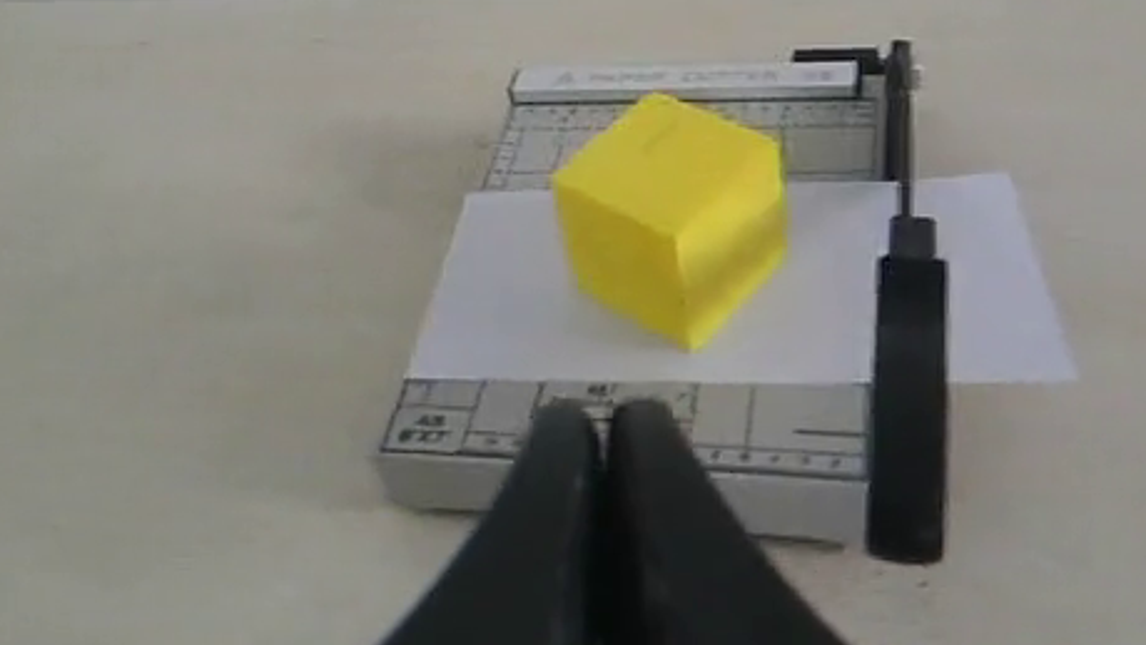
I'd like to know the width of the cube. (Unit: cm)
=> 9.3
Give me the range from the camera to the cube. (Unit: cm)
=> 42.3
